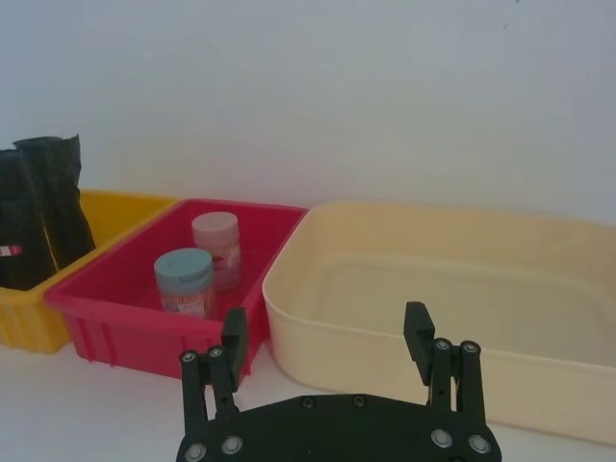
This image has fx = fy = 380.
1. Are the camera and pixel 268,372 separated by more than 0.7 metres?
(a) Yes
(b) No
b
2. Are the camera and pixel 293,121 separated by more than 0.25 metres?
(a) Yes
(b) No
a
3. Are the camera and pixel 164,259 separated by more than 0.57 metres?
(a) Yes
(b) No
b
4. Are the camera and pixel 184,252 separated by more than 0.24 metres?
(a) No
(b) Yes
b
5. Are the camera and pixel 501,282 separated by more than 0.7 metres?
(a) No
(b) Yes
a
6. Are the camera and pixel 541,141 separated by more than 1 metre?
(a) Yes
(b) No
b
